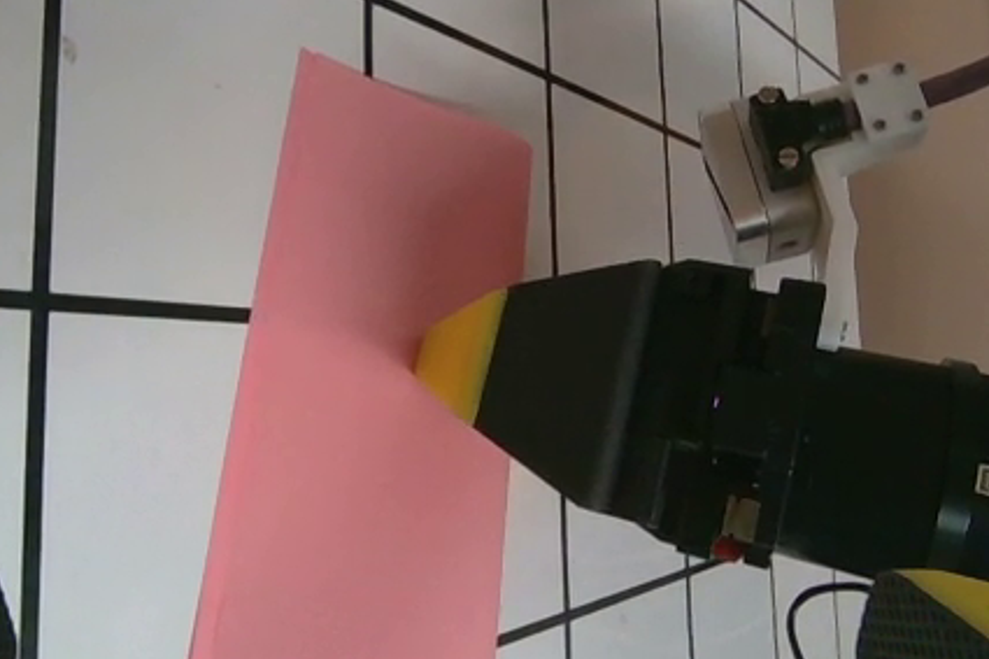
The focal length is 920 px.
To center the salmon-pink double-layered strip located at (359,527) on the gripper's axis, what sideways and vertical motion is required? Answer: It's 0.8 in left and 4.1 in down.
